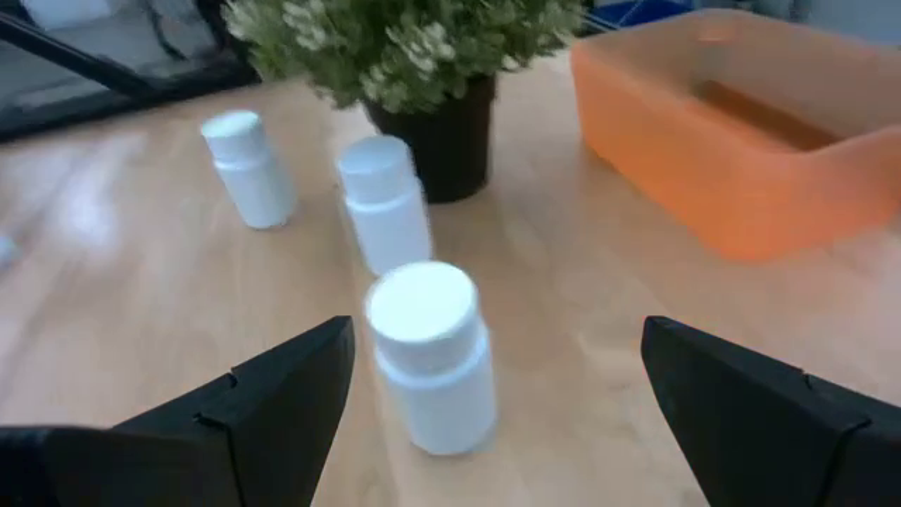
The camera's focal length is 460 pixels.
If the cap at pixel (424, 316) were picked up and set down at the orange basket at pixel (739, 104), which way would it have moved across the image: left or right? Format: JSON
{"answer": "right"}
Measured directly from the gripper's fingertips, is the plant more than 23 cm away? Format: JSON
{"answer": false}
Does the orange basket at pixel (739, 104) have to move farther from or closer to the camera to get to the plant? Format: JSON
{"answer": "closer"}
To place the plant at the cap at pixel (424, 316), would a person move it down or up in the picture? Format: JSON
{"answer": "down"}
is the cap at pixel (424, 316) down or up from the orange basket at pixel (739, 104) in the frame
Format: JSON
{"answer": "down"}
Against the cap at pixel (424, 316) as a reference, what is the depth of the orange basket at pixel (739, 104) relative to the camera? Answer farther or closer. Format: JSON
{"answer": "farther"}
